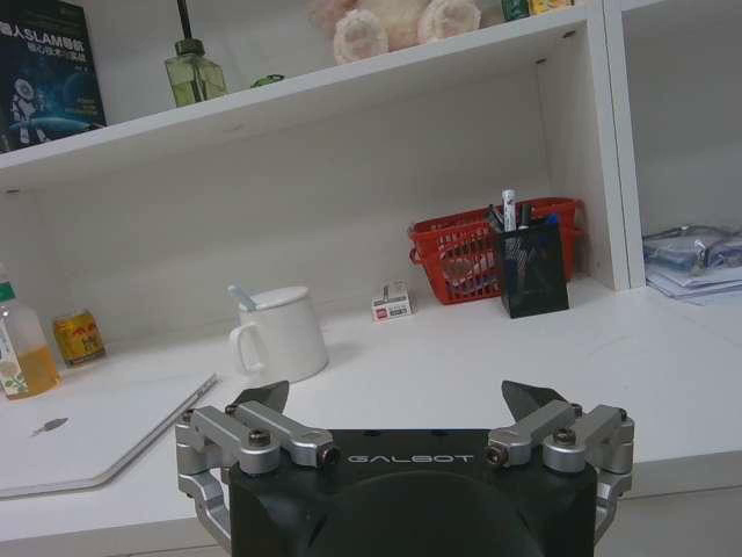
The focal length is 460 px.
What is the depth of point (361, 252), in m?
0.84
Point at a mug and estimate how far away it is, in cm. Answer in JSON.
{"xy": [276, 345], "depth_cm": 50.2}
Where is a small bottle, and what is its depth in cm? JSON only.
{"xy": [197, 78], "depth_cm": 65.8}
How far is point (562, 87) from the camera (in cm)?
63.5
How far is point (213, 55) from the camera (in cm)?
78.9
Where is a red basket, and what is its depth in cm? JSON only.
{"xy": [455, 246], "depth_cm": 64.2}
